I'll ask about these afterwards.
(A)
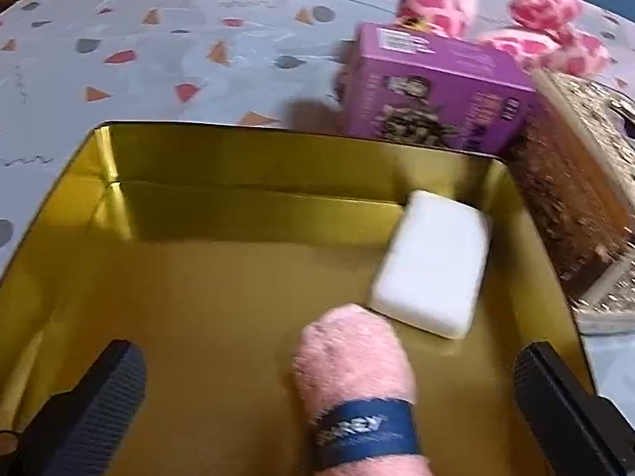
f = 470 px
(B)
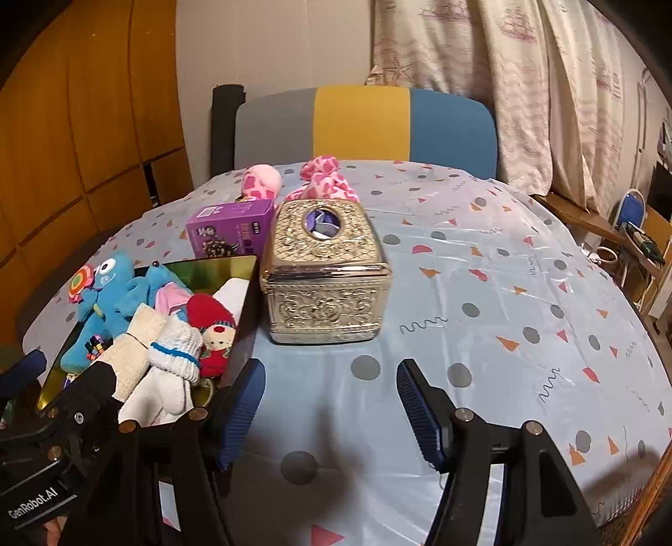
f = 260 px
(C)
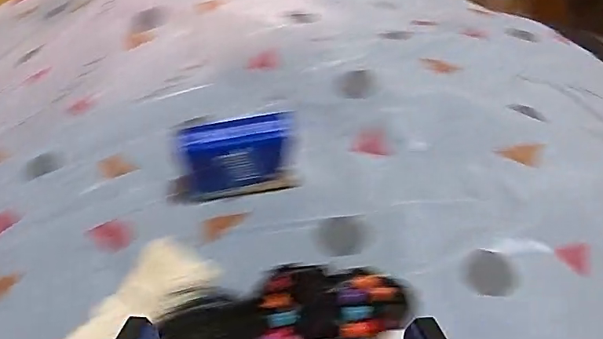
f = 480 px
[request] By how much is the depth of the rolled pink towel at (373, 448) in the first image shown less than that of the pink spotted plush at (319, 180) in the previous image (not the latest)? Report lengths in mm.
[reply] 159 mm.
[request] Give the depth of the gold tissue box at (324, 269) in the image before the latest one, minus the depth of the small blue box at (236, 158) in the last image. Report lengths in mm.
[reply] -87 mm.
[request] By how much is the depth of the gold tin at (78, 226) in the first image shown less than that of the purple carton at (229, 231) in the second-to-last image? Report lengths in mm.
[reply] 48 mm.
